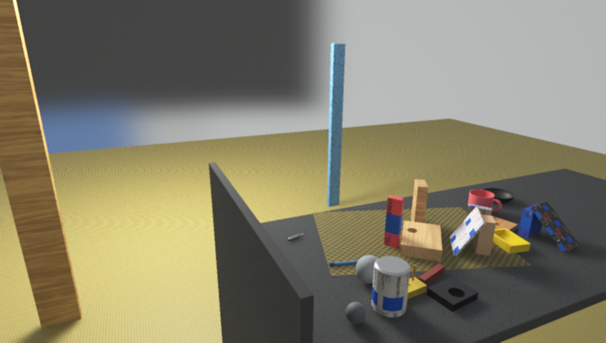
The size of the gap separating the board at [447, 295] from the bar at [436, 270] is 2.3cm.
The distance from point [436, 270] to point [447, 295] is 10.1cm.
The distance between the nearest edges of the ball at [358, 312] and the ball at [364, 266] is 9.6cm.
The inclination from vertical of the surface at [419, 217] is 0°.
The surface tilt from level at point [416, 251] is 90°.
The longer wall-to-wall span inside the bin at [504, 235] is 8.5cm.
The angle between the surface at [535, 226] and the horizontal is 90°.
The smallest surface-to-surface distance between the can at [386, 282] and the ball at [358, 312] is 3.2cm.
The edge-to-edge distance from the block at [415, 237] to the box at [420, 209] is 2.7cm.
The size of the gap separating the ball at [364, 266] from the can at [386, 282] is 3.1cm.
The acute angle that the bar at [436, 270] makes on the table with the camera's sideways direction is 41°.
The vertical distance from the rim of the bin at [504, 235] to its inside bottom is 1.6cm.
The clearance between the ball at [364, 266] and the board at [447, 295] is 10.3cm.
